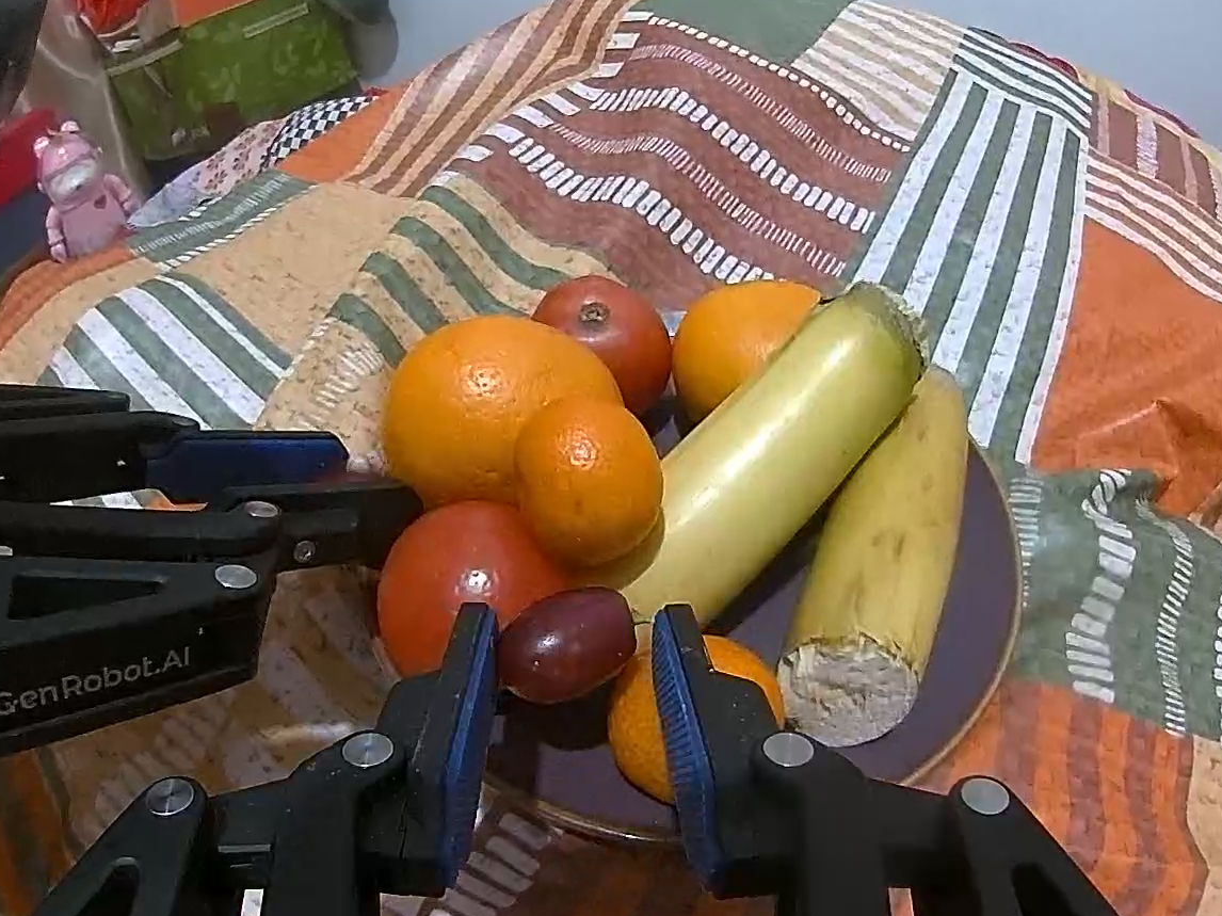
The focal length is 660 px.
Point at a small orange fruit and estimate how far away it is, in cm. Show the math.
Location: (591, 484)
Endpoints: (548, 406), (627, 551)
Apparent size = sqrt((627 - 548)^2 + (551 - 406)^2) = 165 px
Actual size: about 3.3 cm
Depth = focal length * actual size / apparent size = 660 * 3.3 / 165 = 13.2 cm
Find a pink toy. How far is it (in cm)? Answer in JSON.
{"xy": [94, 205], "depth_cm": 65.2}
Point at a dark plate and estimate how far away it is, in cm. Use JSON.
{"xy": [549, 754], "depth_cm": 13.9}
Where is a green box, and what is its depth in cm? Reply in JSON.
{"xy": [254, 61], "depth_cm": 105.6}
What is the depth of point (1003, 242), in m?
0.258
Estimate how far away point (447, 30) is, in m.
1.196
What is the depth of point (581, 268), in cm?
26.1
